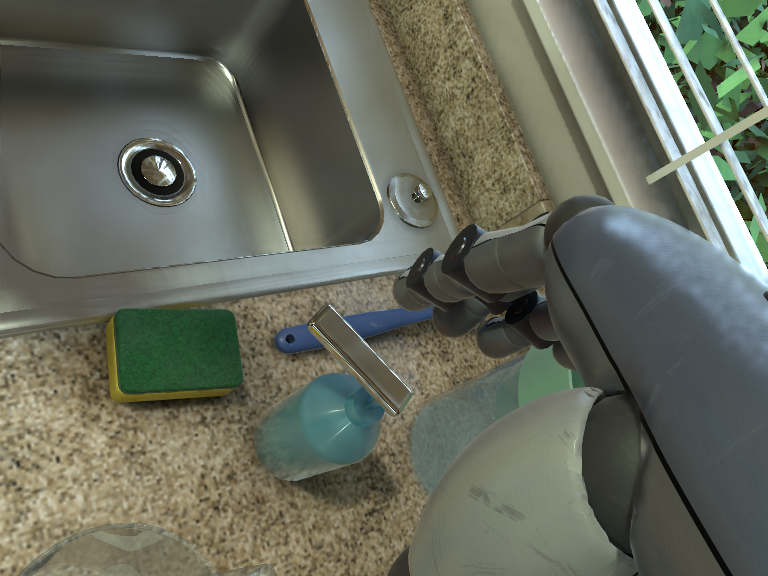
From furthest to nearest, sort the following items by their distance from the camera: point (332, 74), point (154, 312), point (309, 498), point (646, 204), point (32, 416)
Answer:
point (332, 74) → point (646, 204) → point (309, 498) → point (154, 312) → point (32, 416)

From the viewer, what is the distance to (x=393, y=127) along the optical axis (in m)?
0.80

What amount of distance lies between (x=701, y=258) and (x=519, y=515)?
5.0cm

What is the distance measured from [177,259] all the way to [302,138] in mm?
207

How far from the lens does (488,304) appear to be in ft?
0.72

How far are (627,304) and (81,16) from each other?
0.82 meters

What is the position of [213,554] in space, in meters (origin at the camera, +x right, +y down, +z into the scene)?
(-0.127, 0.199, 0.515)

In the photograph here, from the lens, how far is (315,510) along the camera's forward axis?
57.4 centimetres

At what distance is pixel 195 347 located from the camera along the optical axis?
0.53m

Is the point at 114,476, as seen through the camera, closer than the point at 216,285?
Yes

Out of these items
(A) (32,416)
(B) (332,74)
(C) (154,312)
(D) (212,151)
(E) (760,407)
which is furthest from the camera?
(D) (212,151)

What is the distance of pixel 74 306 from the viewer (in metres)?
0.52

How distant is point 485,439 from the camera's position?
10.7 cm

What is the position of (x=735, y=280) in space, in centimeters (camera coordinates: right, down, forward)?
(5.4, -0.1, 10.6)

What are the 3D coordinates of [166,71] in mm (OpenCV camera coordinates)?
(-272, -271, 866)

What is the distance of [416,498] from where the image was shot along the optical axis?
0.63m

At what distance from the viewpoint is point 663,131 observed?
674 mm

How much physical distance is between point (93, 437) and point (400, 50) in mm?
595

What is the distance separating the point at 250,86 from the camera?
0.90 meters

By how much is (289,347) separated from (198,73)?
1.526 ft

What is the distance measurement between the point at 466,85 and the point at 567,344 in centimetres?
72.5

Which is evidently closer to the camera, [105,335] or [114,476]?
[114,476]

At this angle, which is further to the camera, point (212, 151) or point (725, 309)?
point (212, 151)
